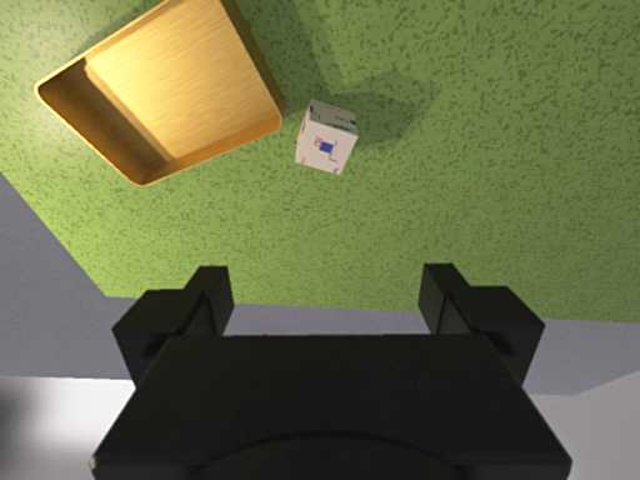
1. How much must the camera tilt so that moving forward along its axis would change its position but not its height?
42°
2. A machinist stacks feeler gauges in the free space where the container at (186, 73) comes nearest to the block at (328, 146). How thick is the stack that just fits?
3 cm
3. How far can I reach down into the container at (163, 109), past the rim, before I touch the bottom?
5 cm
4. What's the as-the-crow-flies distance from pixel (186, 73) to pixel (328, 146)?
19 cm
